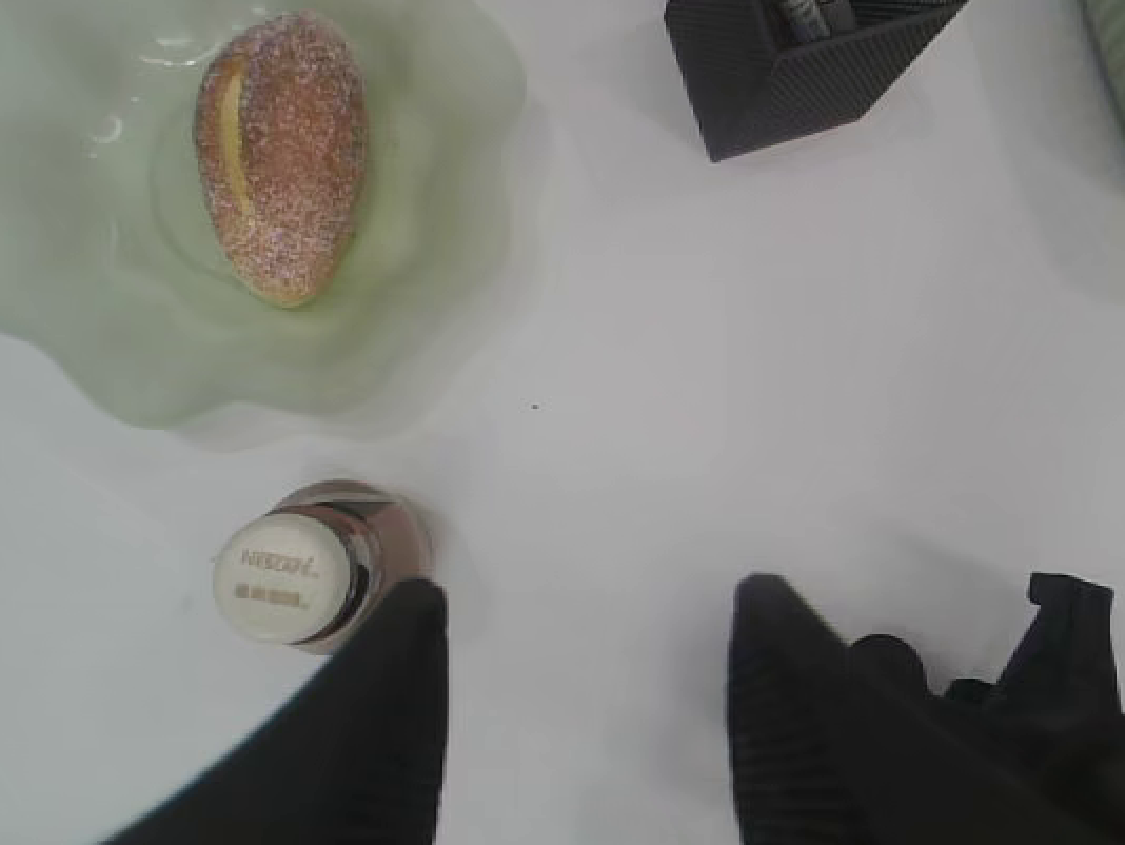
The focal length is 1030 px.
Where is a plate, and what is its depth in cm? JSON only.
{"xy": [22, 224], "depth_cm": 39.3}
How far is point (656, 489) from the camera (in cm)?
43.5
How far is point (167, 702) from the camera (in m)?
0.41
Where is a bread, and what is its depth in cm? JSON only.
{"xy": [279, 159], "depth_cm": 37.6}
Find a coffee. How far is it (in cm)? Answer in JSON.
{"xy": [291, 572], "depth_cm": 25.8}
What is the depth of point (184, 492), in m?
0.42
